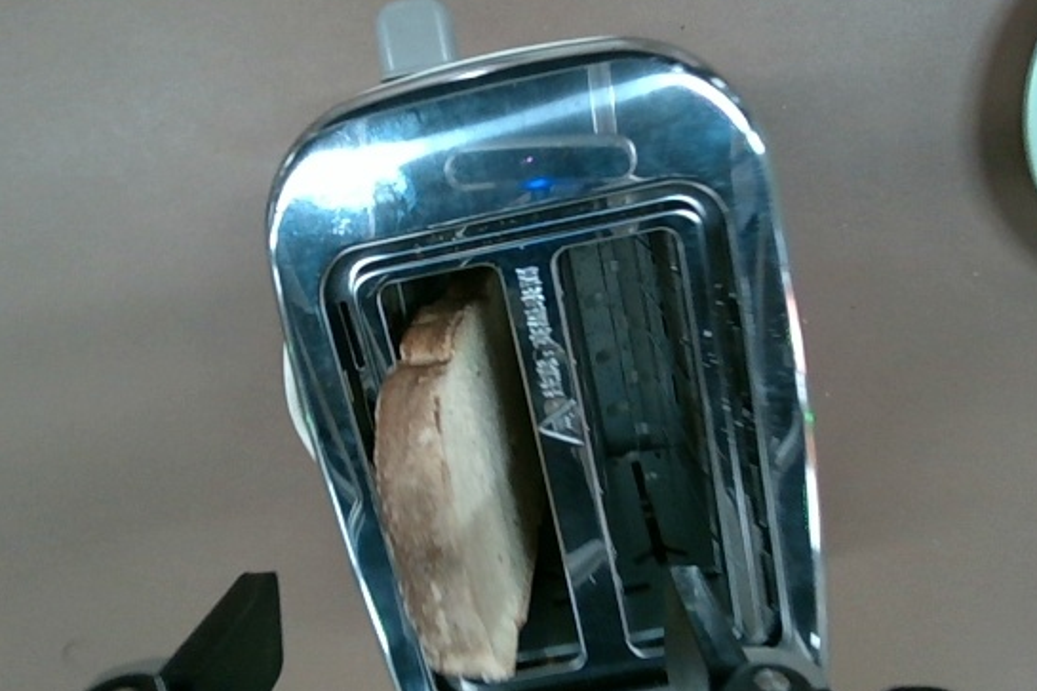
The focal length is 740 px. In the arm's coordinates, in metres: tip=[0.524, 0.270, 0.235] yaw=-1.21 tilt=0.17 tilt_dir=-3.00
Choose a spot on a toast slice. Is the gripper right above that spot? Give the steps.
Toast slice: pixel (459, 507)
Going straight down, the gripper lands at: (490, 497)
Offset right in the picture ≈ -0.007 m
Offset up in the picture ≈ 0.005 m
Picture right, in the arm's axes = (cos(yaw), sin(yaw)) = (cos(-1.21), sin(-1.21)) = (0.353, -0.936)
Picture up, in the arm's axes = (-sin(yaw), cos(yaw)) = (0.936, 0.353)
Move = offset right * picture right + offset up * picture up = -0.007 * (0.353, -0.936) + 0.005 * (0.936, 0.353) = (0.002, 0.008) m
Target = tip + move = (0.524, 0.270) + (0.002, 0.008) = (0.526, 0.278) m
Distance to move = sqrt(0.002^2 + 0.008^2) = 0.008 m
Lined up (within 0.02 m)? 0.008 < 0.02, so yes
